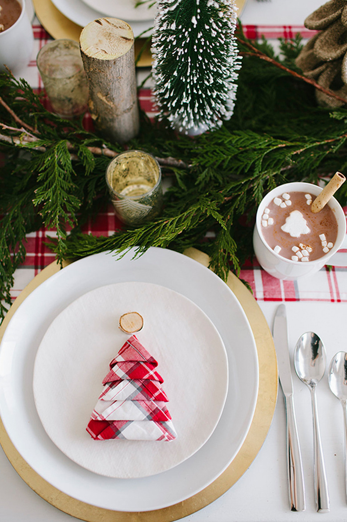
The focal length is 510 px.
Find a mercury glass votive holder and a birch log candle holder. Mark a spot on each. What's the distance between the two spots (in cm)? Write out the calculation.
Mercury glass votive holder: at (63, 78), depth ≈ 62.1 cm
Birch log candle holder: at (111, 78), depth ≈ 55.4 cm
Difference in the image plane ≈ 7.1 cm
Depth difference = 62.1 − 55.4 = 6.7 cm
Total distance = √(difference in the image plane² + depth difference²) = √(7.1² + 6.7²) = 9.8 cm
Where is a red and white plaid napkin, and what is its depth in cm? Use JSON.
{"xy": [132, 398], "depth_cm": 50.0}
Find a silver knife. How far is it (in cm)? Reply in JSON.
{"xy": [289, 412], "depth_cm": 54.9}
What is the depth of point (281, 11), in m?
0.713
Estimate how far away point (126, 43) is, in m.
0.538
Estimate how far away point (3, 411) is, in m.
0.519
